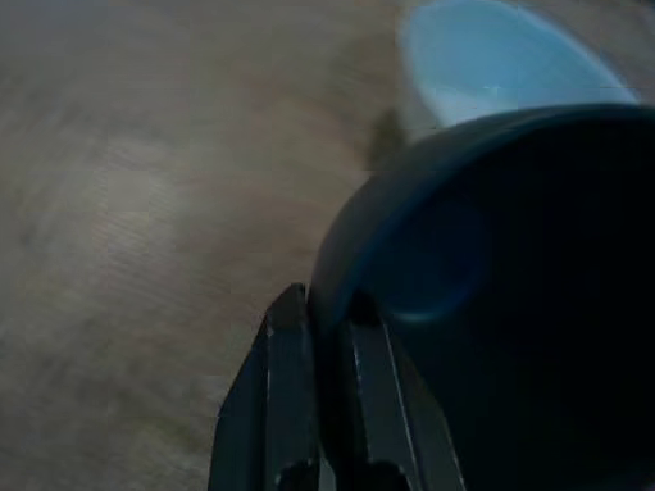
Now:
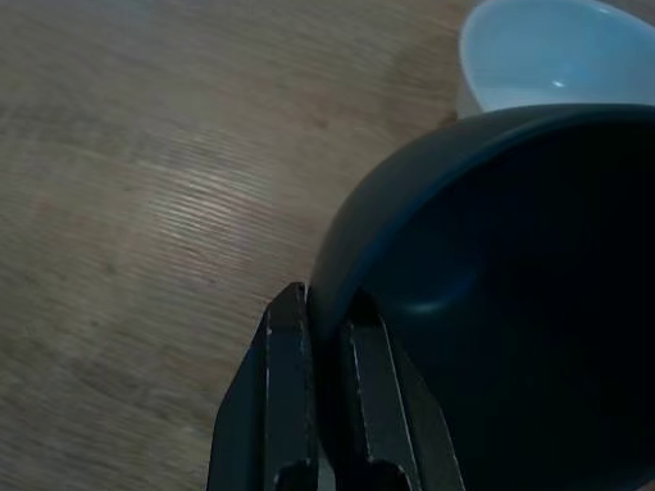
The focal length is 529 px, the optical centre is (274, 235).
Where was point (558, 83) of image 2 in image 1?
[490, 88]
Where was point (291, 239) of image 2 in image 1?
[231, 217]
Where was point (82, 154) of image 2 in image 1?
[2, 113]
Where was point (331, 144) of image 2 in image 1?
[274, 126]
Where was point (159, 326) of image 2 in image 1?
[83, 300]
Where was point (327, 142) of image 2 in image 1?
[270, 124]
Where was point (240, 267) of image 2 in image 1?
[175, 243]
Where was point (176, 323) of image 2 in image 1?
[102, 298]
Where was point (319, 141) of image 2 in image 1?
[262, 122]
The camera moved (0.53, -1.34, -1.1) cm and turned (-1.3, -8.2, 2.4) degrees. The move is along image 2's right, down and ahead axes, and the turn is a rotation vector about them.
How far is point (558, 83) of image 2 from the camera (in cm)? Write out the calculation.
In image 1: (490, 88)
Lens distortion: small
With the camera's turn undone = (490, 88) rotated by (1.3, 8.2, -2.4) degrees = (579, 52)
Shift in y = 52 - 83 = -31 px
Pixels from centre = 52 - 235 = -183 px
Depth = (focal length * move down - pixels from centre * move ahead) / shift = (529 * (-1.34) - (-183) * (-1.1)) / (-31) = (-708.86 - 201.3) / (-31) = -910.16 / (-31) = 29.4 cm
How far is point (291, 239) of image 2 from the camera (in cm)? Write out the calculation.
In image 1: (231, 217)
Lens distortion: small
With the camera's turn undone = (231, 217) rotated by (1.3, 8.2, -2.4) degrees = (306, 205)
Shift in y = 205 - 239 = -34 px
Pixels from centre = 205 - 235 = -30 px
Depth = (focal length * move down - pixels from centre * move ahead) / shift = (529 * (-1.34) - (-30) * (-1.1)) / (-34) = (-708.86 - 33) / (-34) = -741.86 / (-34) = 21.8 cm
